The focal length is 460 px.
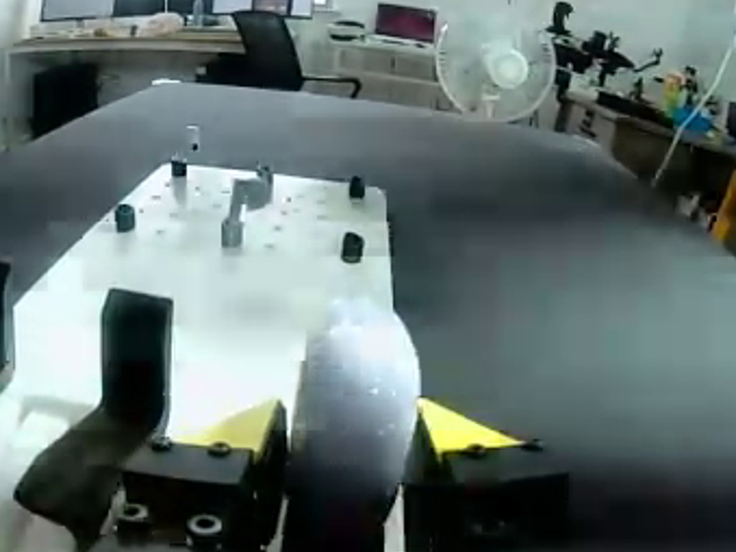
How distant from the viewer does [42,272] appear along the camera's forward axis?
0.18 meters

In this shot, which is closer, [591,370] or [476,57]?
[591,370]

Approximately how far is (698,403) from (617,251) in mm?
153

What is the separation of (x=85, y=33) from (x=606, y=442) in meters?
2.71

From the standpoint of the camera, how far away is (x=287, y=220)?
24.9cm

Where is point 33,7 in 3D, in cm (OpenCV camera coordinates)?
(-211.2, -164.3, 192.8)

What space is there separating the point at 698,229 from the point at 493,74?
73.0 cm

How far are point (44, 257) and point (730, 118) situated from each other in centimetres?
314.2

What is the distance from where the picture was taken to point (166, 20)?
5.969 ft

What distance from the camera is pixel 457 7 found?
2.37m

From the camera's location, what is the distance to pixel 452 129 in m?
0.54

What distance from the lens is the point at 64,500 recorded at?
2.87 inches

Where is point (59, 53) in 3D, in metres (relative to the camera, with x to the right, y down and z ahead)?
(-2.052, -1.438, 2.262)

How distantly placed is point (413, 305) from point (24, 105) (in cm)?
313.9

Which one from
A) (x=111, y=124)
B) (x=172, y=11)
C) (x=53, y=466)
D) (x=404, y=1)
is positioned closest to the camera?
(x=53, y=466)

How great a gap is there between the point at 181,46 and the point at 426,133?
184.5 cm

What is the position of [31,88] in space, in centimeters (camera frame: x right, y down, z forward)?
(-216.7, -115.9, 216.7)

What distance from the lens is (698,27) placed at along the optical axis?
2.16 metres

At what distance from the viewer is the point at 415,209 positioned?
0.30 meters

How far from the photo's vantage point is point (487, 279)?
23.7 centimetres

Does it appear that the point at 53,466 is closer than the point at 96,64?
Yes

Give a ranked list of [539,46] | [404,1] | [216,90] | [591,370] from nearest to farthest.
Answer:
[591,370]
[216,90]
[539,46]
[404,1]

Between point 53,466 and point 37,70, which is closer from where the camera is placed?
point 53,466
